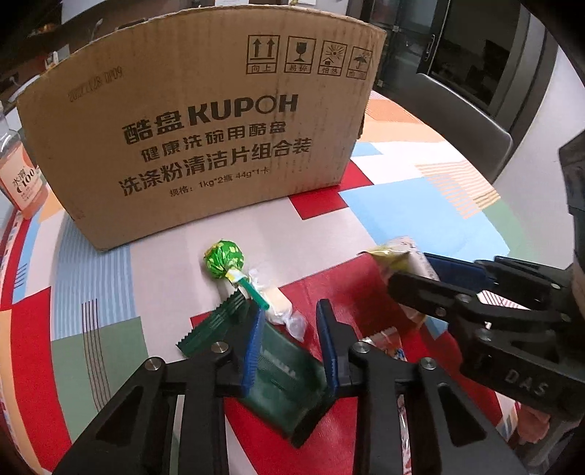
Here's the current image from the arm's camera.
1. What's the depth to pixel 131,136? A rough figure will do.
9 centimetres
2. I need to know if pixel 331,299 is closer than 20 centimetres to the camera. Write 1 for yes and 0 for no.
1
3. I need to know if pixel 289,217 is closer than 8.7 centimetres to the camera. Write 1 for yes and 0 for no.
0
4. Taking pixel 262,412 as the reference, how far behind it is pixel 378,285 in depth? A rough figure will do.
6 centimetres
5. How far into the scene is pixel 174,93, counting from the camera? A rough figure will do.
8 centimetres
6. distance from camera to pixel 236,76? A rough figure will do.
9 centimetres
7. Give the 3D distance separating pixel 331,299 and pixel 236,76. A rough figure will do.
15 centimetres
